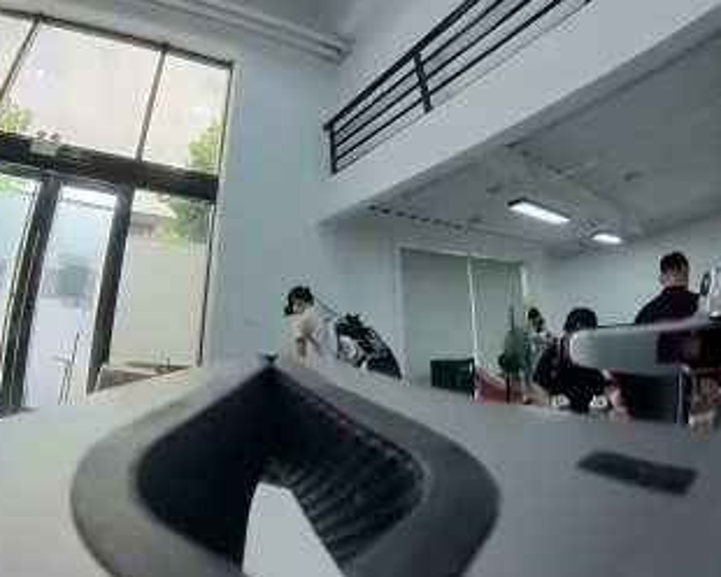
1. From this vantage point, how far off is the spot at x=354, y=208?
3.56 m
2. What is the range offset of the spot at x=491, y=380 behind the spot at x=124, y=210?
2.08 m
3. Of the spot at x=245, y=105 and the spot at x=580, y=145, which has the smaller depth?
the spot at x=580, y=145
